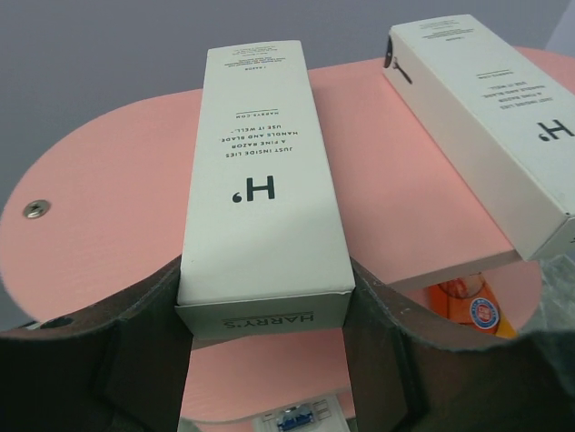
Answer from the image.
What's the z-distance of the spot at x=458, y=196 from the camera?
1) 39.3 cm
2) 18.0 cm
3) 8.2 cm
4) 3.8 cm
2) 18.0 cm
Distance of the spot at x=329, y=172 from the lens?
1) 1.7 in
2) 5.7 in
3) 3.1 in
2) 5.7 in
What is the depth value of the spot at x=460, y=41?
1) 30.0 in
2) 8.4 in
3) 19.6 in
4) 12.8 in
2) 8.4 in
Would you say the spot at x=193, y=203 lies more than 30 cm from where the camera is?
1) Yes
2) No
2) No
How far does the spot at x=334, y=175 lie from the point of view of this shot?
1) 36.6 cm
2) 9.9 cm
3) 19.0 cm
3) 19.0 cm
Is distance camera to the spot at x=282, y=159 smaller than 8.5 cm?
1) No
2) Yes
1) No
